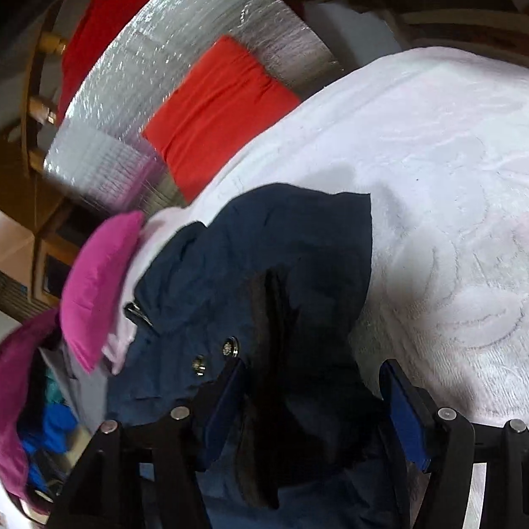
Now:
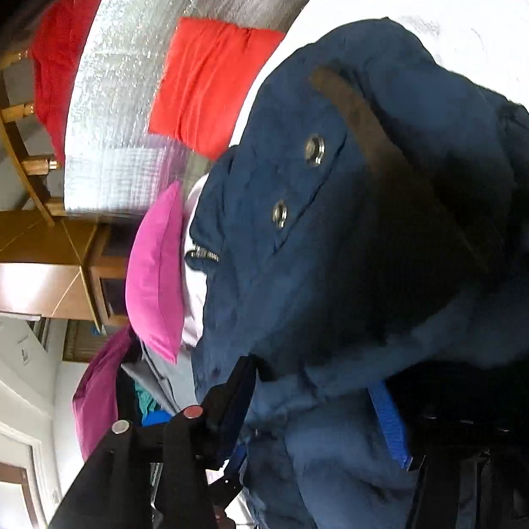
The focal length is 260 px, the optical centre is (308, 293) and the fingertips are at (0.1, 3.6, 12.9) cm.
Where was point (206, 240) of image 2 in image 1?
[145, 304]
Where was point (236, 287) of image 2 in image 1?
[157, 384]
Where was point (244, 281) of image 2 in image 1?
[164, 386]
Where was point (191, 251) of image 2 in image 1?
[130, 305]
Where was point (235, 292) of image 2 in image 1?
[156, 387]
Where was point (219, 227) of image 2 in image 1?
[159, 301]
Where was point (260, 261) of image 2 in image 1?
[182, 383]
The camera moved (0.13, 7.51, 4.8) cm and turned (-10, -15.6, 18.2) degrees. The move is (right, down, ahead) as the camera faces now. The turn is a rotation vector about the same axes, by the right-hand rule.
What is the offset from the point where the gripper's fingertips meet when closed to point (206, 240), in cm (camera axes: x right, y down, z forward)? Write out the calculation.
Match in image 1: (145, 304)
Lens distortion: too large to triangulate
Depth ≈ 28.7 cm
Right of the camera ≈ -12.2 cm
Down from the camera ≈ -6.3 cm
From the fingertips = (right, down, depth) - fingertips = (-12.2, -6.3, 28.7) - (0.1, 3.6, 12.9) = (-12.3, -9.9, 15.8) cm
Between the fingers? no
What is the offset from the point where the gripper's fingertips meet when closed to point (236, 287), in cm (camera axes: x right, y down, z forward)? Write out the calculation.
Match in image 1: (157, 384)
Lens distortion: too large to triangulate
Depth ≈ 18.6 cm
Right of the camera ≈ -5.3 cm
Down from the camera ≈ -0.4 cm
From the fingertips = (right, down, depth) - fingertips = (-5.3, -0.4, 18.6) - (0.1, 3.6, 12.9) = (-5.4, -4.0, 5.7) cm
Between the fingers? no
